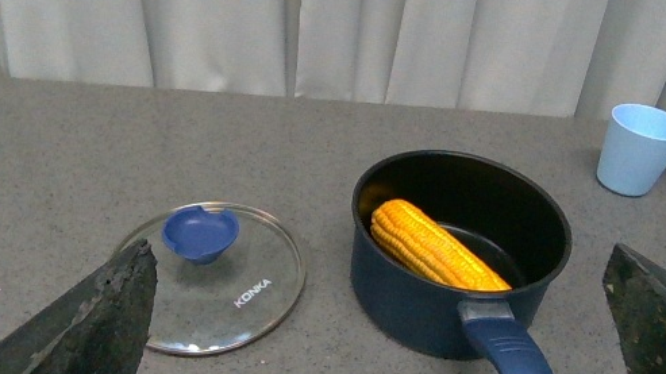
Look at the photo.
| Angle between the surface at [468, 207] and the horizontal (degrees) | 84 |
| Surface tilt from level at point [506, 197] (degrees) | 87 |
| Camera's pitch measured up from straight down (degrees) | 53 |
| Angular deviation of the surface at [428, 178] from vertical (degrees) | 5 |
